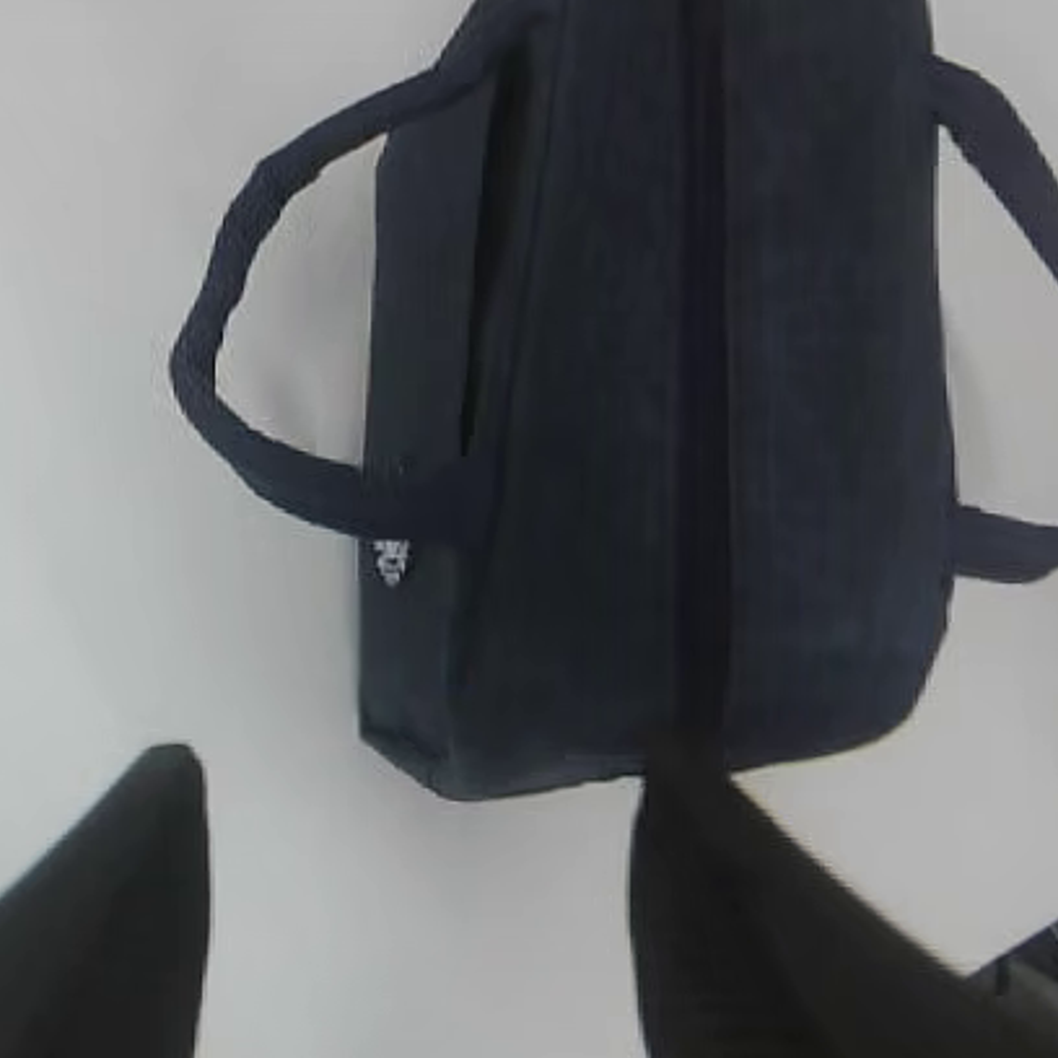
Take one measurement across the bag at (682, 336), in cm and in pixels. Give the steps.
True size ≈ 21.3 cm
Opposite edges: (339, 528), (1031, 141)
Size in pixels = √((1031 − 339)² + (528 − 141)²) = 793 px
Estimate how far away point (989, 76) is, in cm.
49.6
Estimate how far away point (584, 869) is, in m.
0.447
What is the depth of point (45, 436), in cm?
45.6
